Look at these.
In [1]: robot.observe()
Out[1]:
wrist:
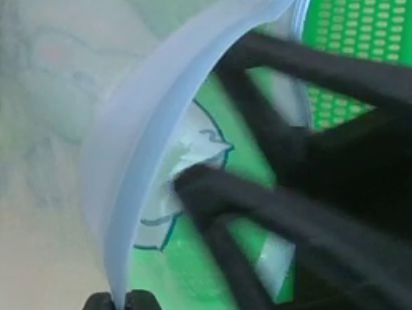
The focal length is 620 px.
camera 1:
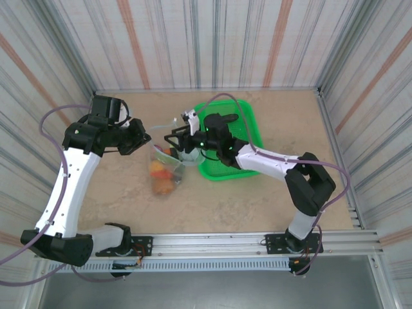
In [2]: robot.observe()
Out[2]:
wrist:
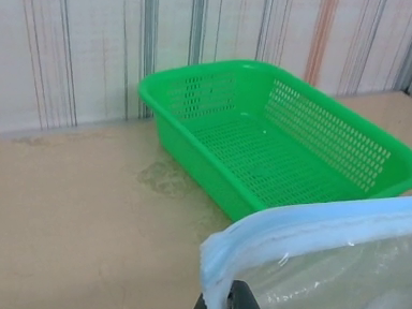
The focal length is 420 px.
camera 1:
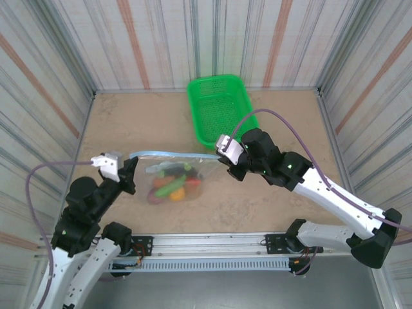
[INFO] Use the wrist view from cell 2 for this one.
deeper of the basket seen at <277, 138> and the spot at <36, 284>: the basket seen at <277, 138>
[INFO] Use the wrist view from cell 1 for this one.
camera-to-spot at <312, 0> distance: 54.8 cm
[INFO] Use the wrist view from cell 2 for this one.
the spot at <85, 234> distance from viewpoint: 49.9 cm
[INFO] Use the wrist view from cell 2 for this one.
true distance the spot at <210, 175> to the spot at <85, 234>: 16.6 cm
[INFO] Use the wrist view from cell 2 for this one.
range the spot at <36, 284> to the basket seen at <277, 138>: 43.5 cm
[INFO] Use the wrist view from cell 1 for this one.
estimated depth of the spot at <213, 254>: 16.1 cm
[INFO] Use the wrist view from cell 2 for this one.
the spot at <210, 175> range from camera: 52.3 cm
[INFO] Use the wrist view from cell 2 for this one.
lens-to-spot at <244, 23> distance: 73.8 cm
